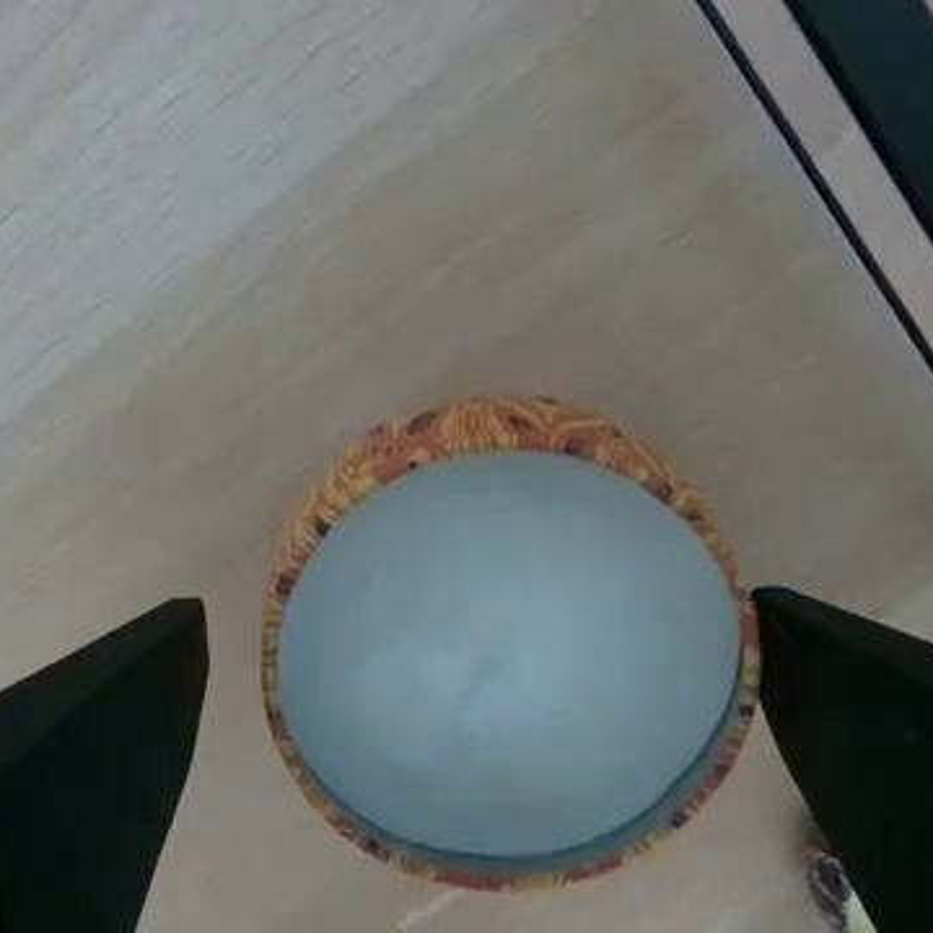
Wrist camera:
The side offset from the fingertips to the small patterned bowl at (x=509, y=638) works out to 0.3 centimetres to the right.
